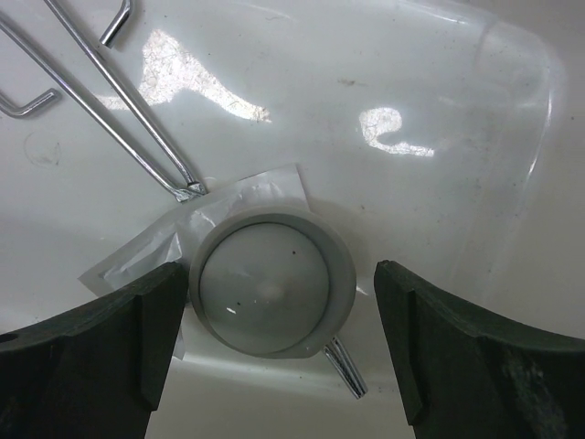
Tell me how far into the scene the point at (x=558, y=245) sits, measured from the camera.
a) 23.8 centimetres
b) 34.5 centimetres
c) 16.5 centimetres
c
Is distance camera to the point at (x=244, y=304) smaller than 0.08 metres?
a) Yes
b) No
b
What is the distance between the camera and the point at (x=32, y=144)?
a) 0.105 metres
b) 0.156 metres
b
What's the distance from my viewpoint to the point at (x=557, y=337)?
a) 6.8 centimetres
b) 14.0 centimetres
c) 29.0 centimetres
a
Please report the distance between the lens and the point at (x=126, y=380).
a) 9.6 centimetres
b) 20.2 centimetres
a
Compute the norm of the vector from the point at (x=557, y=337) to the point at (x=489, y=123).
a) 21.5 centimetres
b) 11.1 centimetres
b
